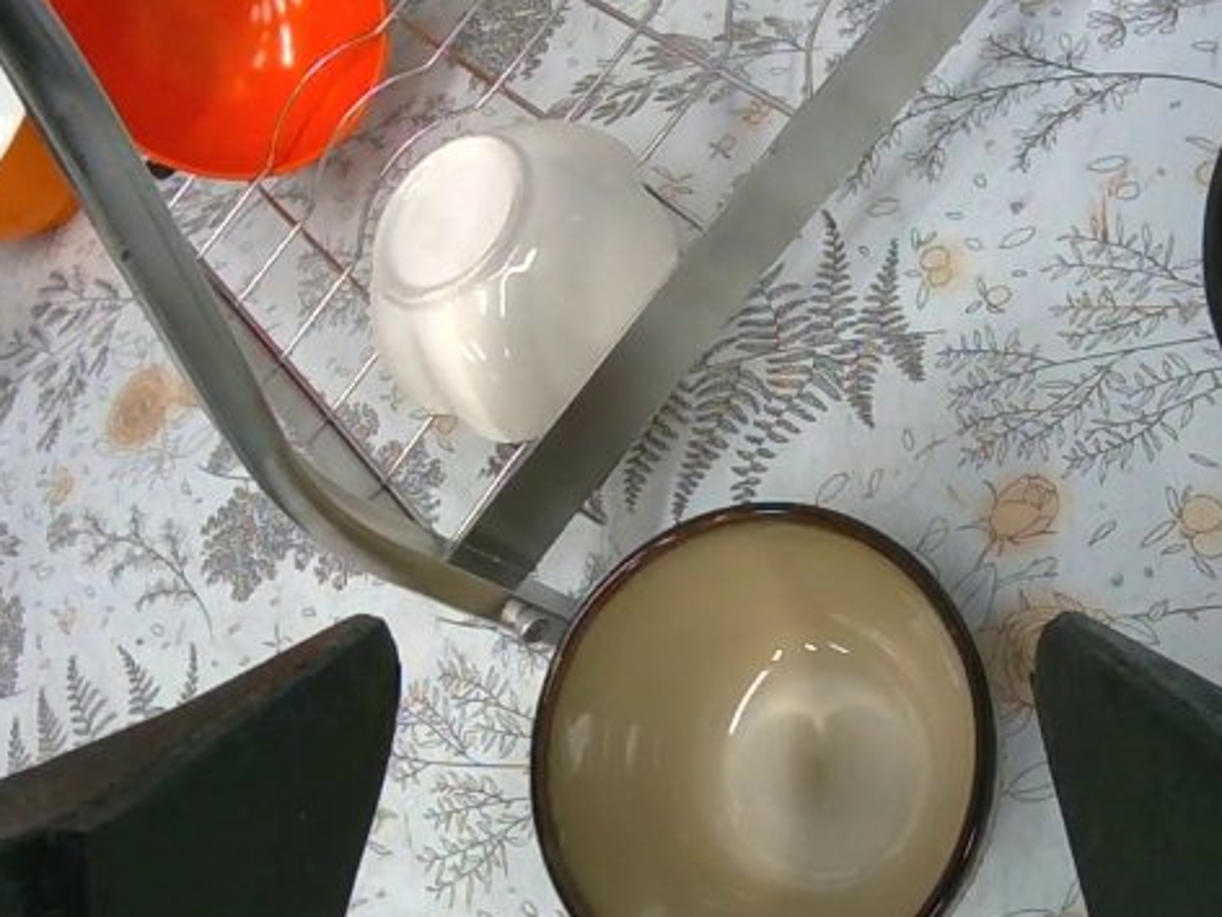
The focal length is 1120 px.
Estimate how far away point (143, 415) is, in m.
0.488
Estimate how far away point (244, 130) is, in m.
0.418
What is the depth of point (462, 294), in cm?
29.4
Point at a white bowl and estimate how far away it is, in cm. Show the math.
Pixel: (521, 242)
Edges: (407, 393), (607, 134)
Size in the image = √((607 - 407)² + (393 - 134)²) = 327 px
Actual size ≈ 9.1 cm
Distance = focal length · actual size / size in the image = 1120 · 9.1 / 327 = 31.2 cm
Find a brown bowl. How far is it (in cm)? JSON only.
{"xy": [767, 742], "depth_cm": 29.9}
